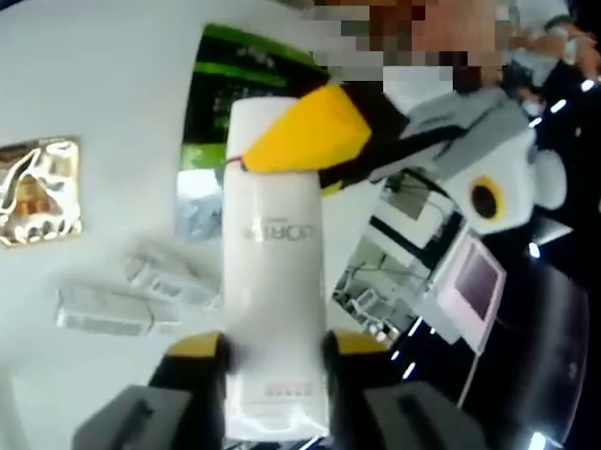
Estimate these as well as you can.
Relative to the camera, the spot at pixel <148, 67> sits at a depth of 9 centimetres.
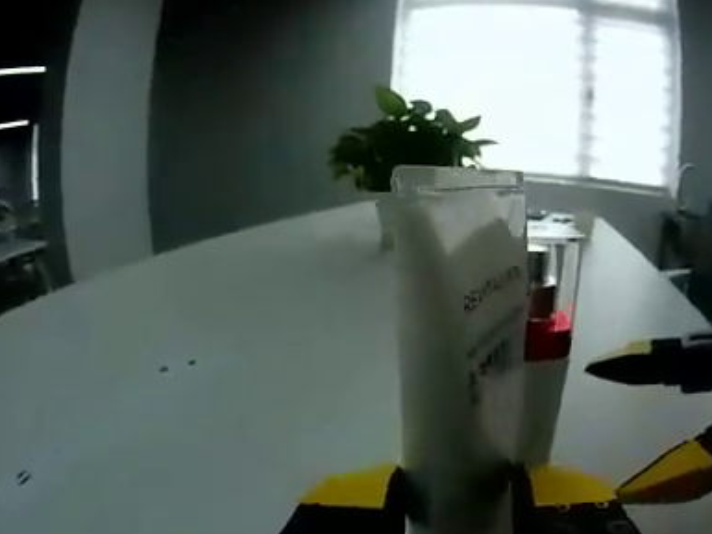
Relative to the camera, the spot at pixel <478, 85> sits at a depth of 205 centimetres.
